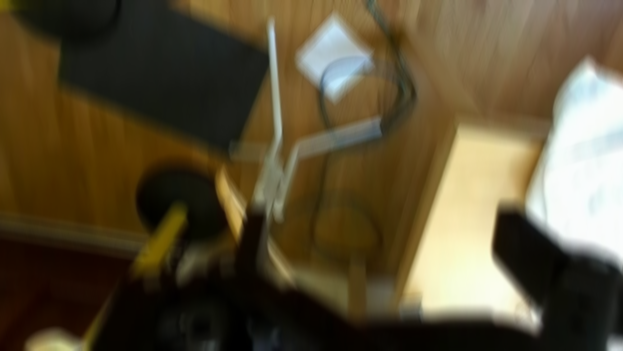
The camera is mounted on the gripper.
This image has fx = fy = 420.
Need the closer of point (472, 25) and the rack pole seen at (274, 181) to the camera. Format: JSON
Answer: {"result": "rack pole seen at (274, 181)"}
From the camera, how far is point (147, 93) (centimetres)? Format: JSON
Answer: {"result_cm": 130.1}
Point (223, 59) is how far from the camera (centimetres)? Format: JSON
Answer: {"result_cm": 122.5}
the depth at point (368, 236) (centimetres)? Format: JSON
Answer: {"result_cm": 148.8}
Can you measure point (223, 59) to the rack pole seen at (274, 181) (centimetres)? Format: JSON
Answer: {"result_cm": 53.5}
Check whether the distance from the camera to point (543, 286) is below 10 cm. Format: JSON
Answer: {"result": false}
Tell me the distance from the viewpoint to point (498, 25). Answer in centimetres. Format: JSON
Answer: {"result_cm": 112.7}
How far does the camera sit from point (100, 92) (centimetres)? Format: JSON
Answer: {"result_cm": 131.4}
